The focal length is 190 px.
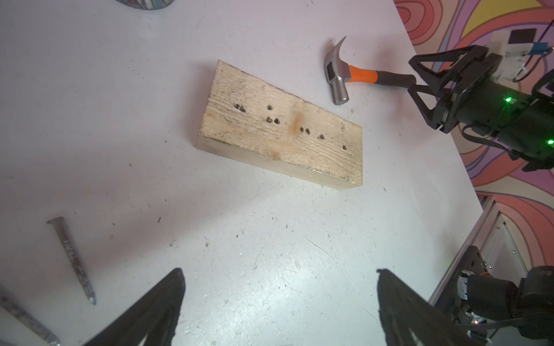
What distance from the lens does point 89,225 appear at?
15.5 centimetres

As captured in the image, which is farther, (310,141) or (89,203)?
(310,141)

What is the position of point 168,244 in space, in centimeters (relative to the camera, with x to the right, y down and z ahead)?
(-10.0, 6.3, 17.6)

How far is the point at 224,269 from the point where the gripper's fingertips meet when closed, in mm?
118

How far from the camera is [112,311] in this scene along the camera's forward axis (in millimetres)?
151

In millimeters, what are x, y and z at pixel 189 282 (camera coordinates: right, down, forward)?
(-81, 96, 177)

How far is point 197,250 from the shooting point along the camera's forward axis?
0.185 meters

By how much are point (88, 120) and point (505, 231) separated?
0.852 meters

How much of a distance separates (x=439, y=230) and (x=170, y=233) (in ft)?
1.495

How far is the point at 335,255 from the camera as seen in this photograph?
25.4 centimetres

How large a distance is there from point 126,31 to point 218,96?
11.9 cm

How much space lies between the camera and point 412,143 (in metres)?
0.394

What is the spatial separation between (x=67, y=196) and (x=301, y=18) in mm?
369

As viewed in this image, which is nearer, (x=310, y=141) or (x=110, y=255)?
(x=110, y=255)

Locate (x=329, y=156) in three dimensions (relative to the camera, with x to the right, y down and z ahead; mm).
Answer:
(61, -16, 232)

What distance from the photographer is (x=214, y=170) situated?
20.7 cm

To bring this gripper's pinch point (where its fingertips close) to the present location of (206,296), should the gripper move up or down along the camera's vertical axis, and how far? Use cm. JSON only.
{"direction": "down", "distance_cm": 6.1}

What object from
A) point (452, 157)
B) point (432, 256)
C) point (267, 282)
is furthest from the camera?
point (452, 157)

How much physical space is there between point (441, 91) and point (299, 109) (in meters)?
0.246

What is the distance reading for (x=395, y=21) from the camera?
1.562 feet

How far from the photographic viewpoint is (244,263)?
0.202 m

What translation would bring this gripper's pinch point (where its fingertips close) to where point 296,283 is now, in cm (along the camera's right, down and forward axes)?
(2.2, 7.2, 12.7)

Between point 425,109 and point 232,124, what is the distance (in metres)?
0.361

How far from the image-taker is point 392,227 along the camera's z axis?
0.316m

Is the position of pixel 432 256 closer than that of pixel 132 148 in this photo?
No

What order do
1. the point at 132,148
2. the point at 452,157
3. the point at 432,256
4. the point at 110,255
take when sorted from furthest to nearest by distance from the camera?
the point at 452,157
the point at 432,256
the point at 132,148
the point at 110,255

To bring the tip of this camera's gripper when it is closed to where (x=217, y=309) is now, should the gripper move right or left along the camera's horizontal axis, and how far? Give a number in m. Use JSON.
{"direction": "left", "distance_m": 0.057}
